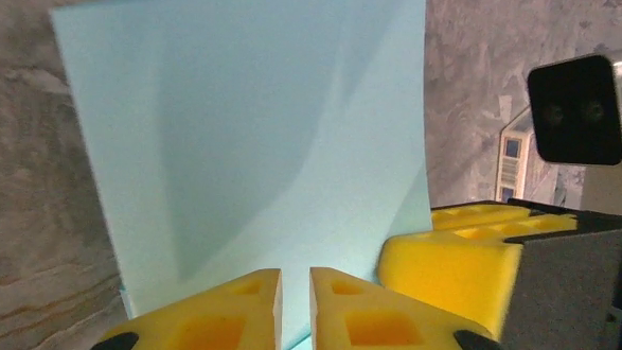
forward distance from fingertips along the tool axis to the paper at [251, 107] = 2.7 centimeters.
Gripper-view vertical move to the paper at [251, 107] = Up.
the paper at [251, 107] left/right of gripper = Left.
